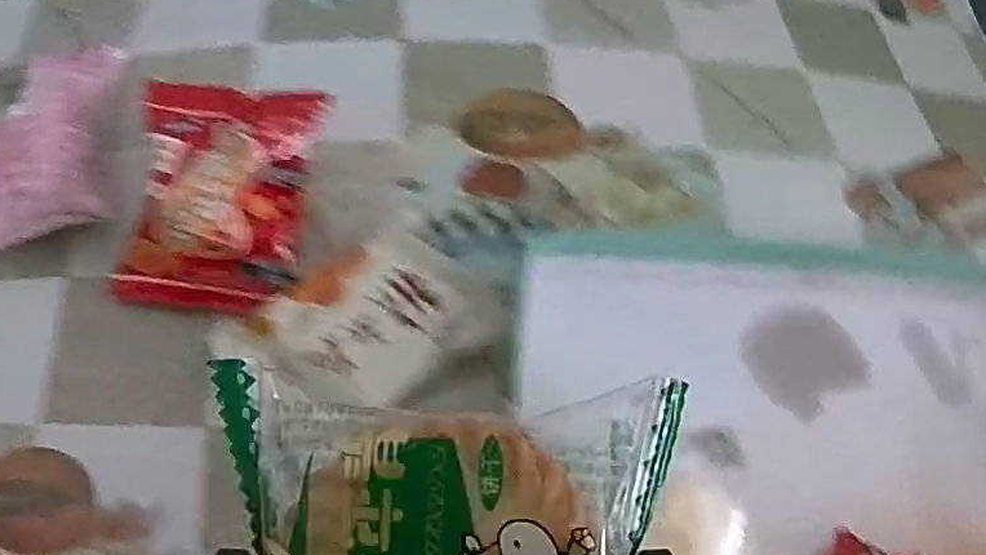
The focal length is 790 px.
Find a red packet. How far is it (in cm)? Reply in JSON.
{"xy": [221, 220], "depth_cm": 26.2}
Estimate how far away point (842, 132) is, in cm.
32.6
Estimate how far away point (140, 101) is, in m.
0.322
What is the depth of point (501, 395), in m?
0.271
